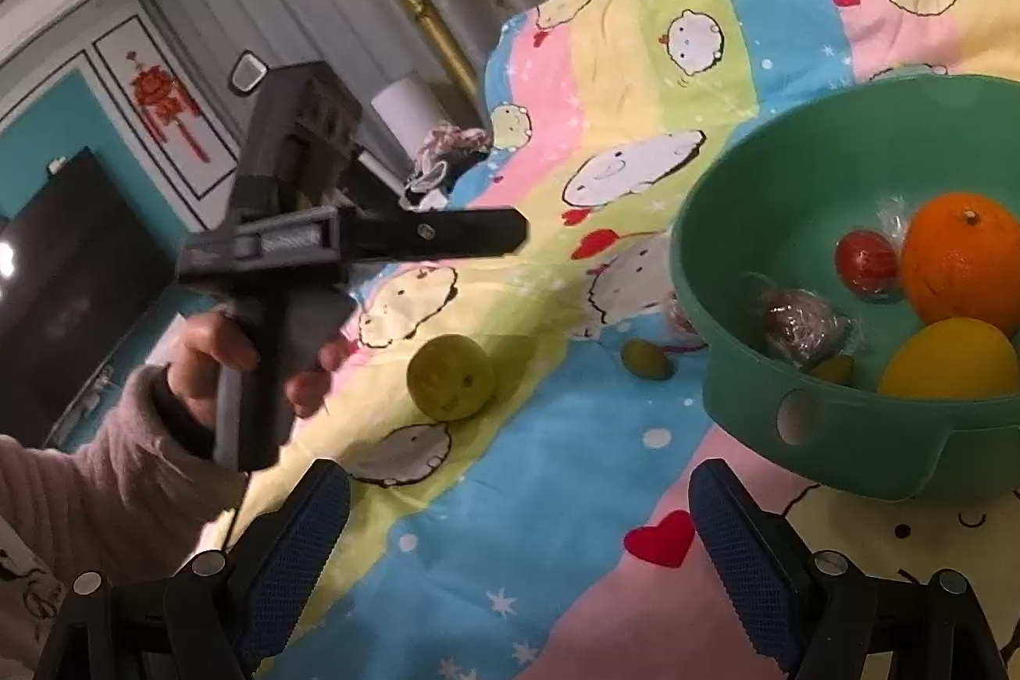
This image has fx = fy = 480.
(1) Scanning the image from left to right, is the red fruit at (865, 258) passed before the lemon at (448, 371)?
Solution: no
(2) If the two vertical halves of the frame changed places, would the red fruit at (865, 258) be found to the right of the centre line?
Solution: no
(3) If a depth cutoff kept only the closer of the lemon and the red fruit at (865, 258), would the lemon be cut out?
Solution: yes
